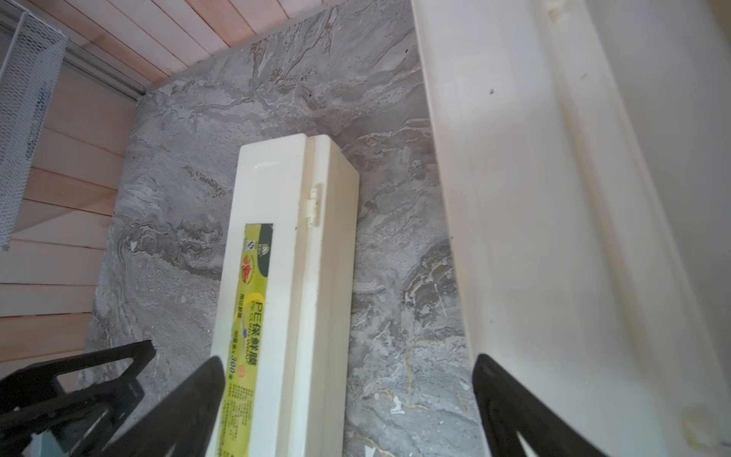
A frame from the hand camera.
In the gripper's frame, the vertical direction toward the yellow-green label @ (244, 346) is down.
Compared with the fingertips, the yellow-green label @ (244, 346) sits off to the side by 8.2 centimeters left.
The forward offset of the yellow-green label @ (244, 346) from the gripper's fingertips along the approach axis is 7.3 centimeters.
